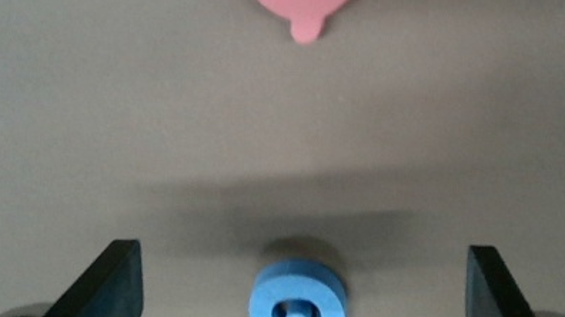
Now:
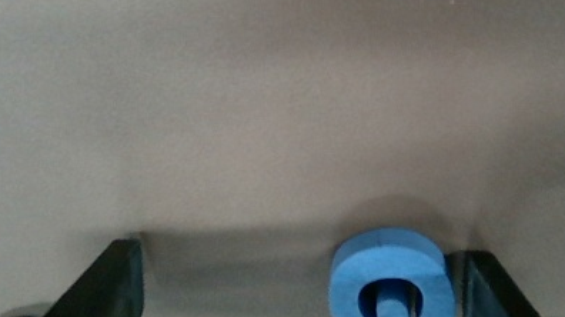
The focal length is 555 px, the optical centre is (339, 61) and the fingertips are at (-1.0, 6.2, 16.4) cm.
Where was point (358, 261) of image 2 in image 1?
[271, 285]
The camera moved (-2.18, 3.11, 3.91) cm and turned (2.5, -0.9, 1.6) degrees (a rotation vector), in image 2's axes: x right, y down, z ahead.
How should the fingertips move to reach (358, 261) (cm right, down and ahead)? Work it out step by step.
Same point in image 1: (271, 285)
Lens distortion: small
Without the rotation = (271, 285) rotated by (-2.5, 0.9, -1.6) degrees = (285, 315)
Parallax in x = 285 - 358 = -73 px
Pixels from centre = 285 - 339 = -54 px
Depth = (focal length * move right - pixels from centre * move ahead) / parallax = (555 * (-2.18) - (-54) * 3.91) / (-73) = (-1209.9 - (-211.14)) / (-73) = -998.76 / (-73) = 13.7 cm
Right of the camera = (x - centre x) * depth / focal length = (358 - 339) * 13.7 / 555 = 0.5 cm
Down from the camera = (y - centre y) * depth / focal length = (261 - 61) * 13.7 / 555 = 4.9 cm
Offset = (right, down, depth) - fingertips = (0.5, 4.9, 13.7) - (-1.0, 6.2, 16.4) = (1.5, -1.3, -2.7) cm
Between the fingers? maybe
